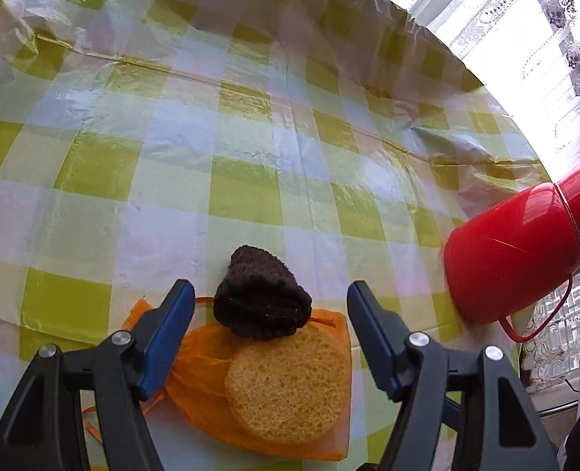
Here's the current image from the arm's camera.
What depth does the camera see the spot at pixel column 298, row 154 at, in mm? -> 252
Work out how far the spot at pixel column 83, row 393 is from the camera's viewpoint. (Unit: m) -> 0.098
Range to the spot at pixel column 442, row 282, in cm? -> 27.8
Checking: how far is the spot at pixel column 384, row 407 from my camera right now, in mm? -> 179
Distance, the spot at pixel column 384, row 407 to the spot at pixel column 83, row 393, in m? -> 0.205
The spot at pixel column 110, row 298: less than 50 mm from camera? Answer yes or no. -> No.
